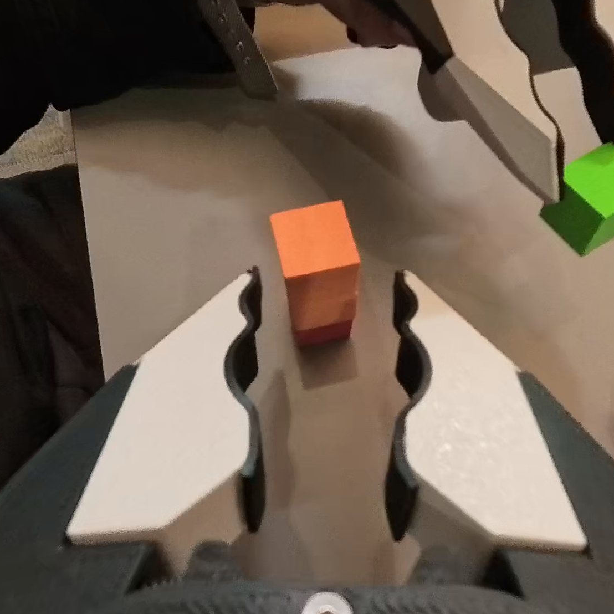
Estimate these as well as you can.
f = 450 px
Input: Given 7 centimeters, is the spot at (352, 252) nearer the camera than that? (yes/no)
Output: no
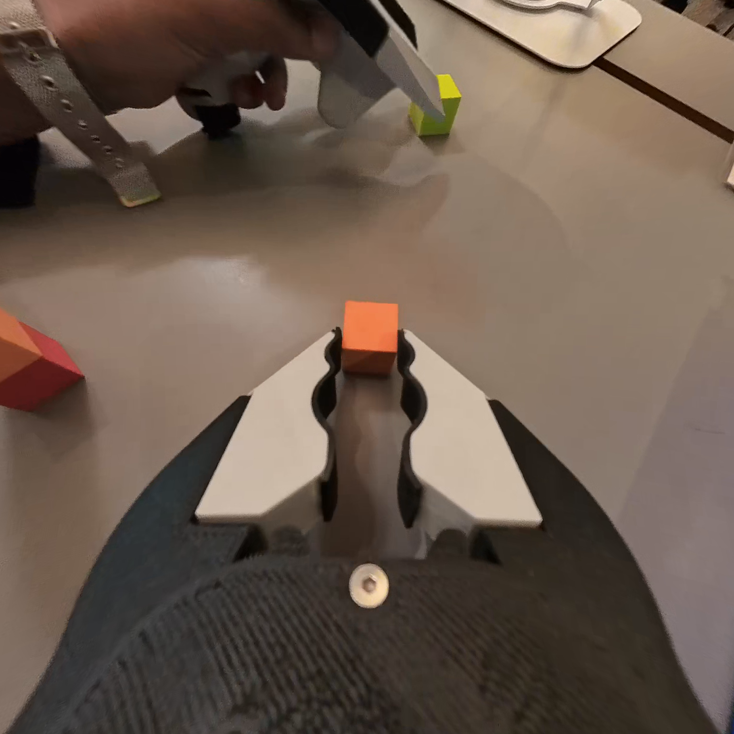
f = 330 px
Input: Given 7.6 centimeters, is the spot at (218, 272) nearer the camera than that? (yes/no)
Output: no
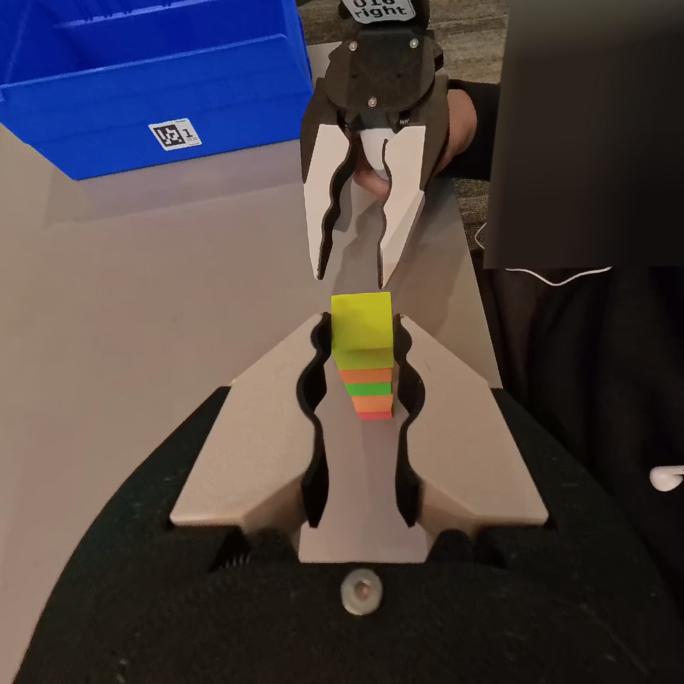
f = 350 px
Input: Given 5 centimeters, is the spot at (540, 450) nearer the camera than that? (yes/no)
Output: no
